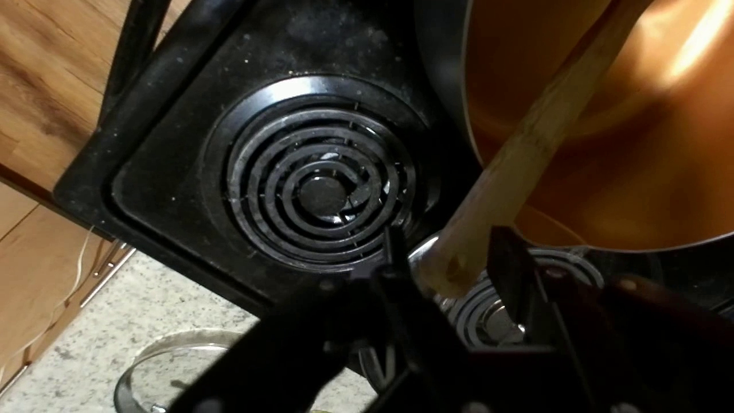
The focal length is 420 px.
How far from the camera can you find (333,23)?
267mm

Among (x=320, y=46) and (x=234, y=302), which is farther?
(x=234, y=302)

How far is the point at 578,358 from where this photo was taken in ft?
0.278

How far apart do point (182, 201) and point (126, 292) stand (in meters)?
0.169

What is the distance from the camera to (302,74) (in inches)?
11.19

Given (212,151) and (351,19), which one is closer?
(351,19)

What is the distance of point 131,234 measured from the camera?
330 mm

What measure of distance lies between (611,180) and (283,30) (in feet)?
0.747

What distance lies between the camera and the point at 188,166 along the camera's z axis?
0.312 meters

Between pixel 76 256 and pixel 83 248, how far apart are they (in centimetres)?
2.9

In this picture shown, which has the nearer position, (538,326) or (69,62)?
(538,326)

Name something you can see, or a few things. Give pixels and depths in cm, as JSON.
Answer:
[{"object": "handle", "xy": [530, 143], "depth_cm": 17.7}]

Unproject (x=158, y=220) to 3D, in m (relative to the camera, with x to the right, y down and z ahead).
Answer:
(-0.169, 0.011, 0.335)

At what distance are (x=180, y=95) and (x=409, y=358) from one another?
0.865 feet

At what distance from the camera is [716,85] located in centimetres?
27.0

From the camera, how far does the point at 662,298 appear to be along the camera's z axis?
0.113 m

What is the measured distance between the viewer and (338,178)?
12.74 inches

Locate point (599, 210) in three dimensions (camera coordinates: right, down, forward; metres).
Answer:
(0.130, 0.002, 0.240)
